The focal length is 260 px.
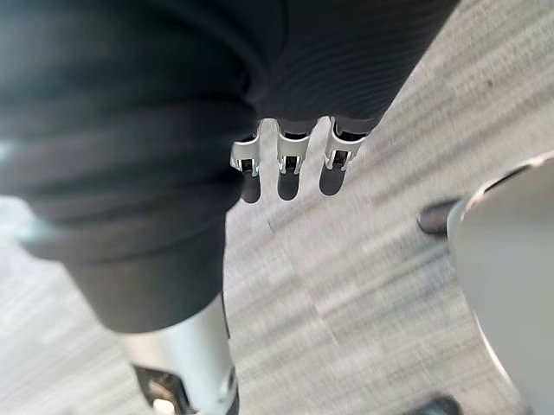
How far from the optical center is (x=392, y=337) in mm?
506

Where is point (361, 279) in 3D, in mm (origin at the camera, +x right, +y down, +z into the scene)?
(184, 126, 531)

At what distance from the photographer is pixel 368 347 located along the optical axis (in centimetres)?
51.8

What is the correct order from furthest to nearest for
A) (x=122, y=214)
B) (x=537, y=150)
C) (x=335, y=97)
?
(x=537, y=150) > (x=335, y=97) > (x=122, y=214)

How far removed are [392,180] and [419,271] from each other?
0.602 ft

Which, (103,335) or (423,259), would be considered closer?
(423,259)

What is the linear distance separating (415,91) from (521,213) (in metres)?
0.466

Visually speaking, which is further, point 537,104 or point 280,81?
point 537,104

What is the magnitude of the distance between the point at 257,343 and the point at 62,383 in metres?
0.600

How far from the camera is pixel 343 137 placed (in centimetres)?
13.3

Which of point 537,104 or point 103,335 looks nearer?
point 537,104

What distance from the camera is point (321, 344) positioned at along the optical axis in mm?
549

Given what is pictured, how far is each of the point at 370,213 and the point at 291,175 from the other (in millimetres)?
405

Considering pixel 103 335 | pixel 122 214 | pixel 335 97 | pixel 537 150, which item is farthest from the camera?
pixel 103 335

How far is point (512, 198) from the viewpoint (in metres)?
0.168

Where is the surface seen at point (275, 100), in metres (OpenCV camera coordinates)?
(0.001, -0.034, 0.076)

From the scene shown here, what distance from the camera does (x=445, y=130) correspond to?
50.1 cm

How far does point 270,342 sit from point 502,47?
0.747m

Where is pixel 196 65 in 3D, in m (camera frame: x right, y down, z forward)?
(-0.013, -0.027, 0.046)

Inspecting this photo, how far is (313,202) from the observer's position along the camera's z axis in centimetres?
57.8

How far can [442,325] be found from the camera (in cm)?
48.0

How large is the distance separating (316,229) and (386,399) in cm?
35.4

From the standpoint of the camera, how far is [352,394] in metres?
0.520
